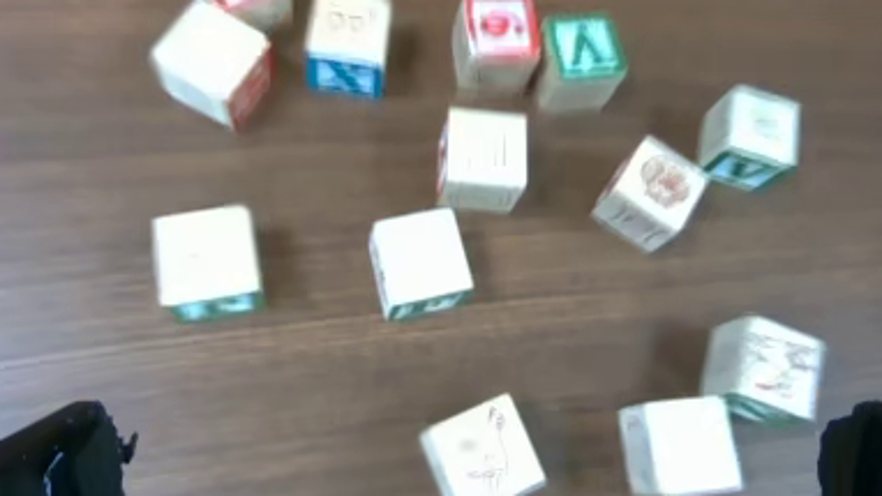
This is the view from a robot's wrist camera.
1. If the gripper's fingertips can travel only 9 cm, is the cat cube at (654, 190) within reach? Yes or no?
No
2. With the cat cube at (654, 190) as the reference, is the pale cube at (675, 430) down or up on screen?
down
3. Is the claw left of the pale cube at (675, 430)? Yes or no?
Yes
